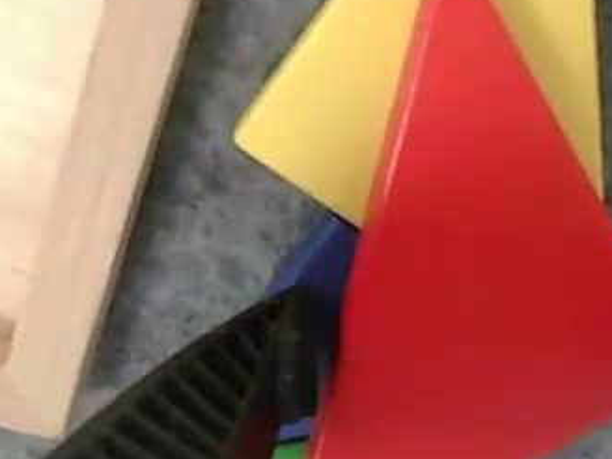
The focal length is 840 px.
Q: How far does the camera sit from the large red triangle located at (x=476, y=293)? In centimeters, please. Write "missing" for anything that's not in the picture.
A: 11.8 centimetres
